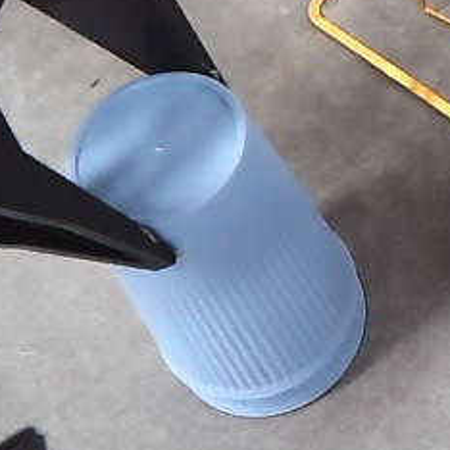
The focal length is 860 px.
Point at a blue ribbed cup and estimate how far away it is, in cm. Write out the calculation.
Pixel: (258, 314)
Edge pixels: (129, 294), (307, 193)
Size in the image = √((307 − 129)² + (294 − 193)²) = 205 px
Physical size ≈ 6.6 cm
Distance = focal length × physical size ÷ size in the image = 860 × 6.6 ÷ 205 = 27.7 cm
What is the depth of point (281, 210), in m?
0.269
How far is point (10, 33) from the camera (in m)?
0.480
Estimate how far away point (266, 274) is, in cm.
27.2
